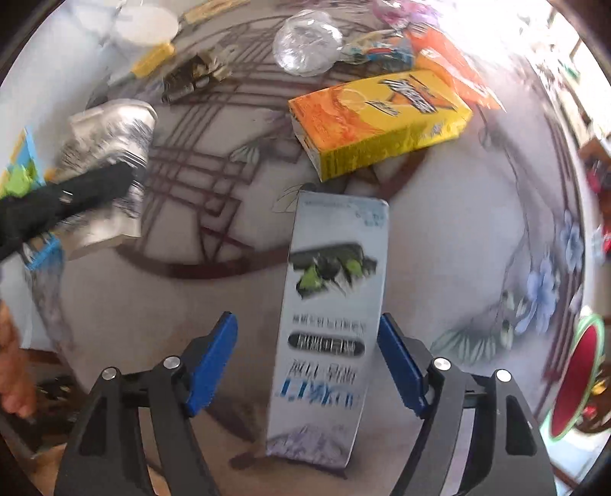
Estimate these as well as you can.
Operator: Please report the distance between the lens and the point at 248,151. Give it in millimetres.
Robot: The point at 248,151 sits about 168 mm away.
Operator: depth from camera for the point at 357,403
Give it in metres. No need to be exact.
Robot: Maybe 0.09 m.
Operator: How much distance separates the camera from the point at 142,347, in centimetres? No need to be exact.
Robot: 15 cm from the camera.
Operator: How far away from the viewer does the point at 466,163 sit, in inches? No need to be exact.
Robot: Estimated at 6 in.
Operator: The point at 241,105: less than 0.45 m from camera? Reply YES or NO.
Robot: YES
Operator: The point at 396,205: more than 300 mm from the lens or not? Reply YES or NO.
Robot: NO
